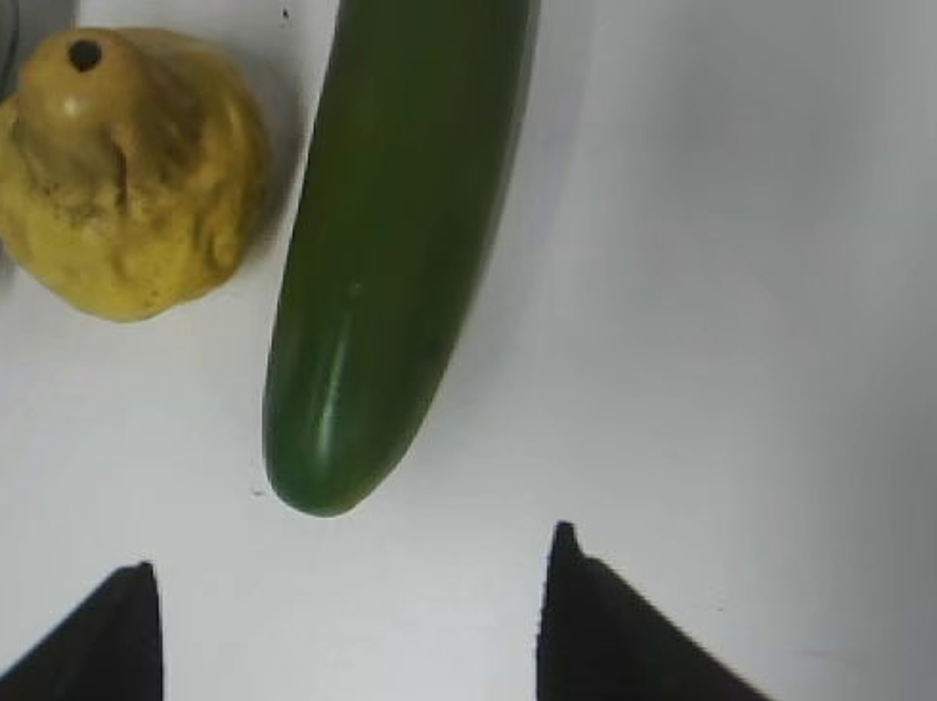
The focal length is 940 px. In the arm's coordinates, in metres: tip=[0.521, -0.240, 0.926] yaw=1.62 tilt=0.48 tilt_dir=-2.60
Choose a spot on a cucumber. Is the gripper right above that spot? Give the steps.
Cucumber: pixel (414, 134)
Where the gripper would land: (459, 513)
Gap right in the image: about -0.006 m
Gap up in the image: about 0.089 m
Image right, in the arm's axes = (cos(yaw), sin(yaw)) = (cos(1.62), sin(1.62)) = (-0.049, 0.999)
Image up, in the arm's axes = (-sin(yaw), cos(yaw)) = (-0.999, -0.049)
Move = gap right * image right + gap up * image up = -0.006 * (-0.049, 0.999) + 0.089 * (-0.999, -0.049) = (-0.089, -0.010) m
Target = tip + move = (0.521, -0.240) + (-0.089, -0.010) = (0.432, -0.250) m
Length of the move = sqrt((-0.089)^2 + (-0.010)^2) = 0.090 m
Lined up (within 0.02 m)? 0.090 >= 0.02, so no
